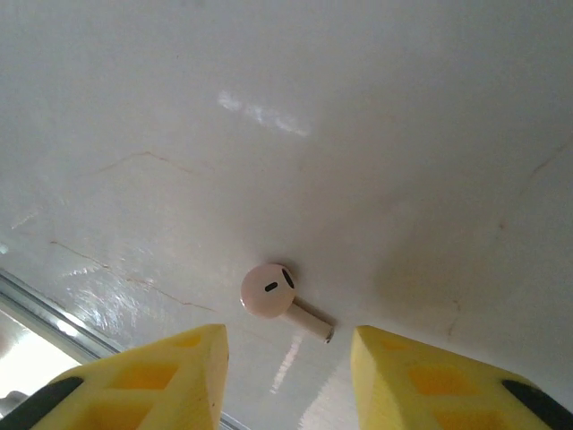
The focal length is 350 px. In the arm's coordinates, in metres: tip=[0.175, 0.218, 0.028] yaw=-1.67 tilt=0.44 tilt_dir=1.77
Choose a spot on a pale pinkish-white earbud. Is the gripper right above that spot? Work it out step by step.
Pale pinkish-white earbud: at (267, 288)
Spot straight below the gripper: (312, 297)
Gap right in the picture: about -0.012 m
Gap up in the picture: about 0.005 m
Picture right, in the arm's axes = (cos(yaw), sin(yaw)) = (cos(-1.67), sin(-1.67)) = (-0.099, -0.995)
Picture up, in the arm's axes = (-sin(yaw), cos(yaw)) = (0.995, -0.099)
Move = gap right * picture right + gap up * picture up = -0.012 * (-0.099, -0.995) + 0.005 * (0.995, -0.099) = (0.006, 0.011) m
New position = tip + move = (0.175, 0.218) + (0.006, 0.011) = (0.181, 0.229) m
Distance to move = sqrt(0.006^2 + 0.011^2) = 0.013 m
Lined up (within 0.02 m)? 0.013 < 0.02, so yes
